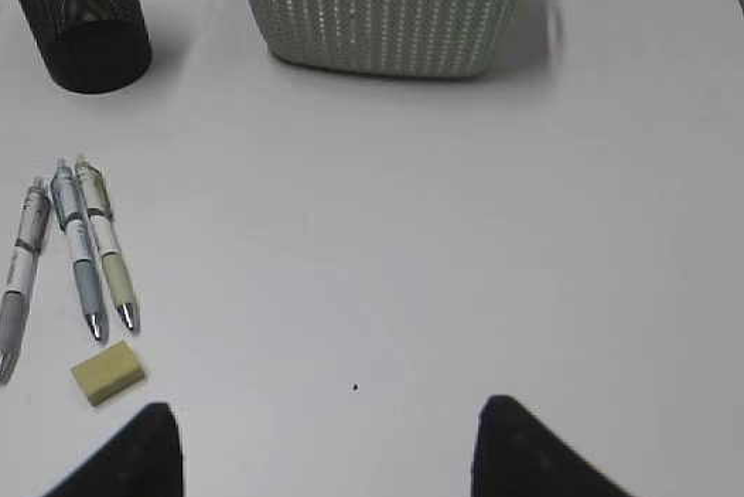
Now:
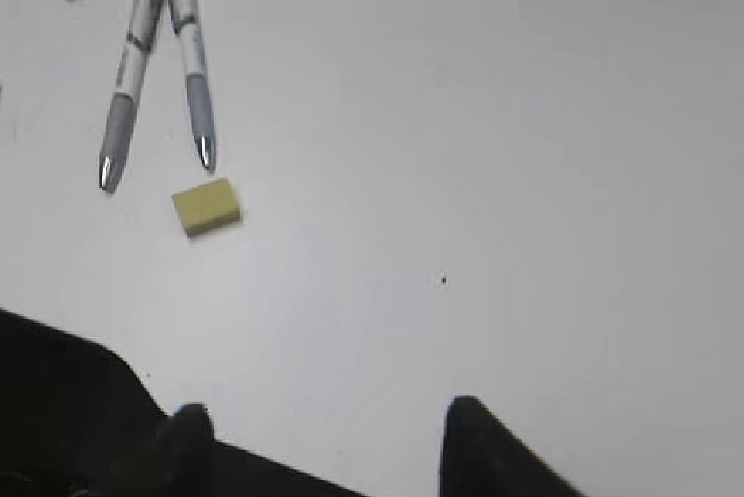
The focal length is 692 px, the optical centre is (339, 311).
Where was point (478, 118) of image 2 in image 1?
[352, 242]
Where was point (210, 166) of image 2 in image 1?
[102, 338]
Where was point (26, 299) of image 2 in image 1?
out of view
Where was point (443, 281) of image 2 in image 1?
[355, 387]
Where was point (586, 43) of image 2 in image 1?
[430, 166]
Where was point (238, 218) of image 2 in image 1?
[142, 377]
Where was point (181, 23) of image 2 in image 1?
[67, 221]
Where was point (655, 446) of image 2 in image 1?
out of view
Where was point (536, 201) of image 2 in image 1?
[422, 300]
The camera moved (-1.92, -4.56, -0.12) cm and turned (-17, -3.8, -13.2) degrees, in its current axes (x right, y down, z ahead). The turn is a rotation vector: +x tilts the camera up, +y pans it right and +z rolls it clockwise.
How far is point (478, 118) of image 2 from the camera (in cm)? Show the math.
Same point in image 1: (352, 242)
Lens distortion: small
Corrected for the turn = (352, 242) rotated by (17, 3.8, 13.2) degrees = (442, 34)
Shift in y = 34 - 118 = -84 px
Pixels from centre = 34 - 311 = -277 px
Depth = (focal length × move down - pixels from centre × move ahead) / shift = (692 × (-4.56) - (-277) × (-0.12)) / (-84) = (-3155.52 - 33.24) / (-84) = -3188.76 / (-84) = 38.0 cm
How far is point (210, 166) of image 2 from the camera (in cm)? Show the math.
Same point in image 1: (102, 338)
Lens distortion: small
Corrected for the turn = (102, 338) rotated by (17, 3.8, 13.2) degrees = (167, 80)
Shift in y = 80 - 166 = -86 px
Pixels from centre = 80 - 311 = -231 px
Depth = (focal length × move down - pixels from centre × move ahead) / shift = (692 × (-4.56) - (-231) × (-0.12)) / (-86) = (-3155.52 - 27.72) / (-86) = -3183.24 / (-86) = 37.0 cm
